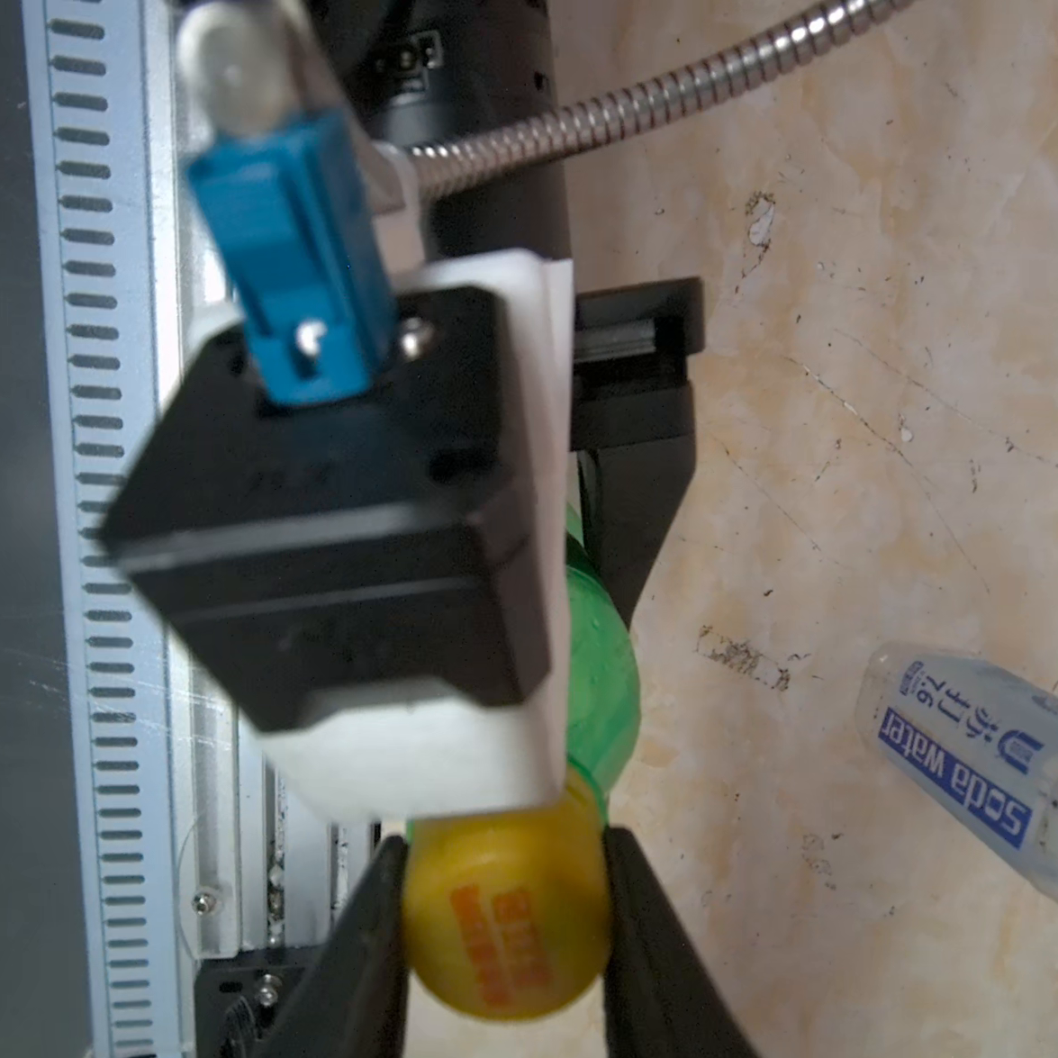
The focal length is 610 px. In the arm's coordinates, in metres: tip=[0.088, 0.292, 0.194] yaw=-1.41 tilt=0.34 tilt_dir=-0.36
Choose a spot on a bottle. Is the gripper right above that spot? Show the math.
Bottle: pixel (600, 673)
Going straight down, the gripper lands at: (511, 876)
Offset right in the picture ~ 0.025 m
Offset up in the picture ~ 0.016 m
Picture right, in the arm's axes = (cos(yaw), sin(yaw)) = (cos(-1.41), sin(-1.41)) = (0.160, -0.987)
Picture up, in the arm's axes = (-sin(yaw), cos(yaw)) = (0.987, 0.160)
Move = offset right * picture right + offset up * picture up = 0.025 * (0.160, -0.987) + 0.016 * (0.987, 0.160) = (0.020, -0.022) m
Target = tip + move = (0.088, 0.292) + (0.020, -0.022) = (0.108, 0.270) m
Length of the move = sqrt(0.020**2 + (-0.022)**2) = 0.030 m
Lined up (within 0.02 m)? 0.030 >= 0.02, so no
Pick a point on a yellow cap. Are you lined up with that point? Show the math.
Yellow cap: pixel (507, 921)
Going straight down, the gripper lands at: (511, 876)
Offset right in the picture ~ -0.003 m
Offset up in the picture ~ 0.007 m, after correcting for the viewing angle (in raw pixels, the point is below the landing spot)
Picture right, in the arm's axes = (cos(yaw), sin(yaw)) = (cos(-1.41), sin(-1.41)) = (0.160, -0.987)
Picture up, in the arm's axes = (-sin(yaw), cos(yaw)) = (0.987, 0.160)
Move = offset right * picture right + offset up * picture up = -0.003 * (0.160, -0.987) + 0.007 * (0.987, 0.160) = (0.006, 0.004) m
Target = tip + move = (0.088, 0.292) + (0.006, 0.004) = (0.094, 0.296) m
Length of the move = sqrt(0.006**2 + 0.004**2) = 0.007 m
Lined up (within 0.02 m)? 0.007 < 0.02, so yes
